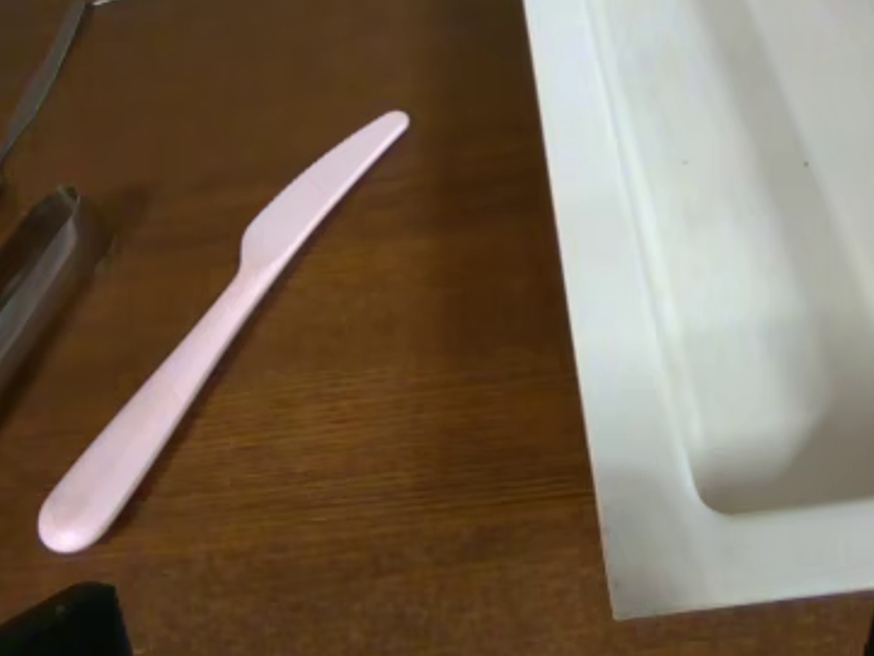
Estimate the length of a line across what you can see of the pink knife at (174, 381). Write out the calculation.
Actual span ~ 16.4 cm
Edge pixels: (51, 548), (363, 129)
Apparent span = sqrt((363 - 51)**2 + (548 - 129)**2) = 522 px
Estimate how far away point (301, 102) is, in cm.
29.5
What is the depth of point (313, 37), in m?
0.31
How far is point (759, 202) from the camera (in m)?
0.23
